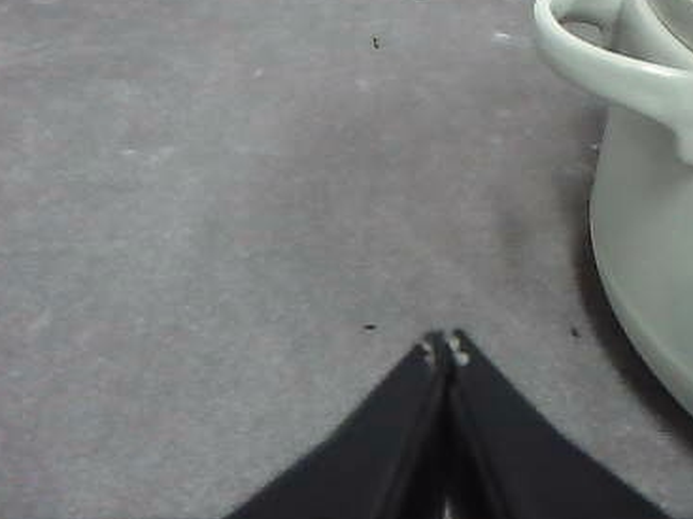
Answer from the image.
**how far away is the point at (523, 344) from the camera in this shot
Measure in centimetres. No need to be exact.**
30 centimetres.

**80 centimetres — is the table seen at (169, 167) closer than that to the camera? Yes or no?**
Yes.

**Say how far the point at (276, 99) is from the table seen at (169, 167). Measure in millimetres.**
77 millimetres.

